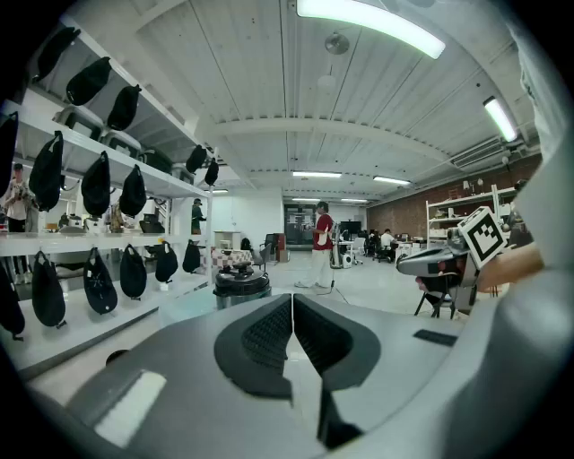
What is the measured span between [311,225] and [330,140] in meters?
3.217

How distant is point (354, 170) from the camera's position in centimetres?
361.7

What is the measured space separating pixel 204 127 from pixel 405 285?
4.653 meters

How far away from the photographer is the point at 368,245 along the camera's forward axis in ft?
15.670

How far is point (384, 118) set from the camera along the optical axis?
157.3 cm

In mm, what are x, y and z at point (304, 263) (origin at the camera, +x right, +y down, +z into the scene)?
(529, 1236, 4551)

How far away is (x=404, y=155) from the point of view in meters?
2.406

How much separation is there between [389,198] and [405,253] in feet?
7.163

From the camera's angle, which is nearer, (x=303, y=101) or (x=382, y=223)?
(x=303, y=101)

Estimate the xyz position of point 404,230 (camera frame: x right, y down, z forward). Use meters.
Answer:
(4.204, 0.134, 4.055)

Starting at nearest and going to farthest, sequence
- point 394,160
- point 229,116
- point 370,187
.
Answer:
point 229,116, point 394,160, point 370,187

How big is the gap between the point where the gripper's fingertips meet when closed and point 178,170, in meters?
1.450

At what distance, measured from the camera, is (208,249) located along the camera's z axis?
4.177 feet

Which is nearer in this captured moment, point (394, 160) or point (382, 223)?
point (394, 160)

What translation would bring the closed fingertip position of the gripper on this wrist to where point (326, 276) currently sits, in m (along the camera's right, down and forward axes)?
(0.730, 0.913, 2.402)

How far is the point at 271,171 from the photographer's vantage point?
402.8 centimetres

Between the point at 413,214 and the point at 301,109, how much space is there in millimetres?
4856

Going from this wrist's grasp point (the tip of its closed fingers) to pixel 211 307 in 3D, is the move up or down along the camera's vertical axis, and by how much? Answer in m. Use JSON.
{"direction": "down", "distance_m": 0.394}

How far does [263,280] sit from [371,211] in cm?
617.3

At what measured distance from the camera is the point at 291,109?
1716mm

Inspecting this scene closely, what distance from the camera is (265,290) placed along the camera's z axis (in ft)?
1.810

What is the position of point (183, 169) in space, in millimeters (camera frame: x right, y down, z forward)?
(-988, -537, 1026)

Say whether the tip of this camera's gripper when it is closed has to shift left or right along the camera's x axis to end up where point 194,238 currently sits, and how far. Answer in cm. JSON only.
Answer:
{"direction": "left", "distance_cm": 82.8}

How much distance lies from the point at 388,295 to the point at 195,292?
2.787m

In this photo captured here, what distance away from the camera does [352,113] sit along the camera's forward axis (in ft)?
5.366

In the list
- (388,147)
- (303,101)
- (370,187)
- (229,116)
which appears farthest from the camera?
(370,187)

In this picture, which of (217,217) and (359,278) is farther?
(217,217)
